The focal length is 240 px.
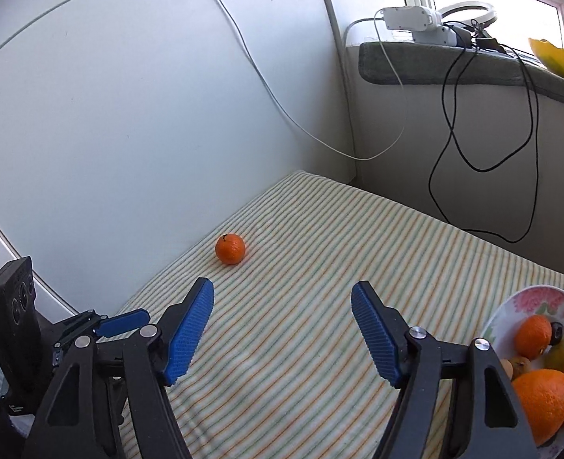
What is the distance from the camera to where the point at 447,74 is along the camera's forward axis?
0.249 metres

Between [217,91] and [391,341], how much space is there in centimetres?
32.6

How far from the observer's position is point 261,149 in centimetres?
36.4

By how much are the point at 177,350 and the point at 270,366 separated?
0.139m

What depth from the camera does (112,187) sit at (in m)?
0.234

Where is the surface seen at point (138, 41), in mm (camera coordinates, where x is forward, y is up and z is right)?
(178, 213, -164)

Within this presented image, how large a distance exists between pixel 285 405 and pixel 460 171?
439mm

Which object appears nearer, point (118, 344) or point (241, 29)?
point (118, 344)

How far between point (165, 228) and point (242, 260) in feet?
0.401

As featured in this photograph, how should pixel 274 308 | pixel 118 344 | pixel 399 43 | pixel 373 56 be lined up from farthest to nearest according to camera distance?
pixel 373 56 > pixel 399 43 > pixel 274 308 > pixel 118 344

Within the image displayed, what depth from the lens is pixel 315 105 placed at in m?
0.399

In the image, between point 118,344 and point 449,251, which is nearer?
point 118,344

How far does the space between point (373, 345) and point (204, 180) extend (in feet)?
0.989

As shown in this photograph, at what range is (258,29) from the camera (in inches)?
10.47

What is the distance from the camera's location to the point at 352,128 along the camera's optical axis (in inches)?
18.91

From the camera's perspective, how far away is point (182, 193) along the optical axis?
30.6 cm

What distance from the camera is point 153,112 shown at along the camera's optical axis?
0.767ft

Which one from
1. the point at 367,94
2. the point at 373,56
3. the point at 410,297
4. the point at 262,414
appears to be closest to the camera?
the point at 262,414

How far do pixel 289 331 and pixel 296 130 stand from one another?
0.324 m

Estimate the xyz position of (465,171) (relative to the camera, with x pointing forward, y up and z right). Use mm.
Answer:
(333, 99, 328)

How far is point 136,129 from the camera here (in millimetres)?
229

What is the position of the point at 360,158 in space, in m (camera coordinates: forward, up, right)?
(0.513, 0.160, 0.177)
